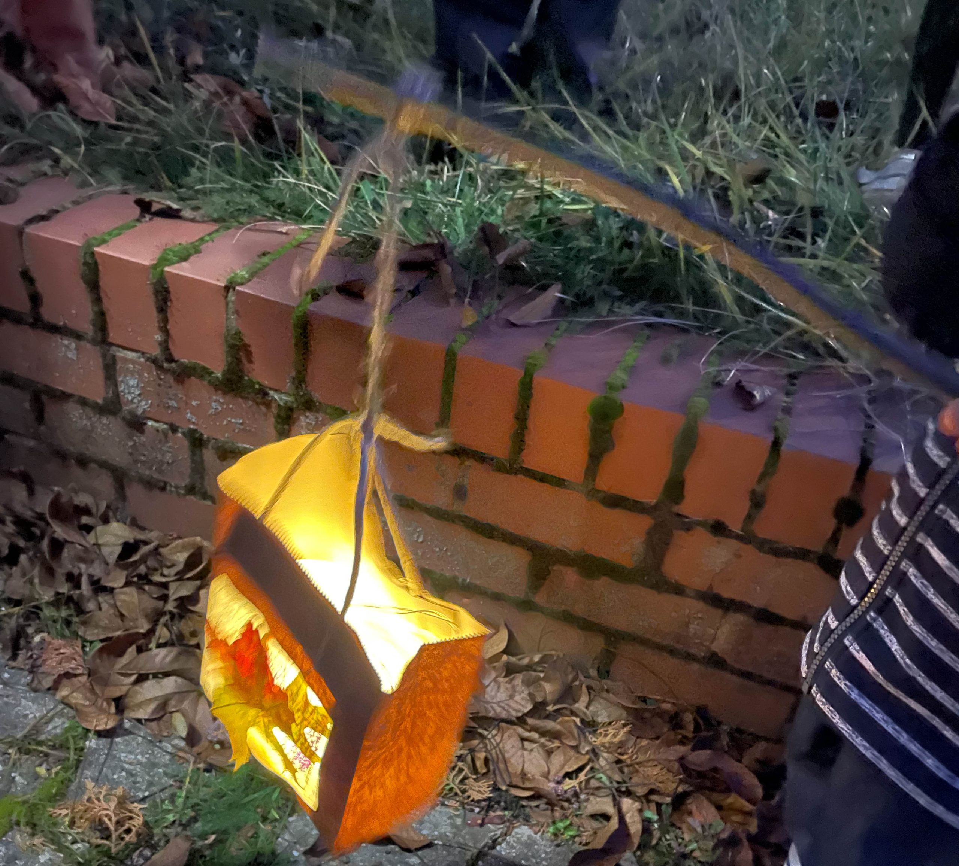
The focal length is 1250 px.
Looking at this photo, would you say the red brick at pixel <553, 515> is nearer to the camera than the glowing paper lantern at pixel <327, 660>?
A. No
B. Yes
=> A
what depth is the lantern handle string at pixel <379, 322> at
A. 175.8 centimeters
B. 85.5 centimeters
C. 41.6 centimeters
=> B
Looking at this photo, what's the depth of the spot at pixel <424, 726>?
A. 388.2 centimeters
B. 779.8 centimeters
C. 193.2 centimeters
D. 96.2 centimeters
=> D
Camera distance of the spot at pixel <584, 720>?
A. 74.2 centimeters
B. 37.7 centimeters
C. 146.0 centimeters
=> C
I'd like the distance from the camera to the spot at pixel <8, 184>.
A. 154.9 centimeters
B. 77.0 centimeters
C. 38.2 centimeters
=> A
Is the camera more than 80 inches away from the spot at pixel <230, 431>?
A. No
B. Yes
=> A
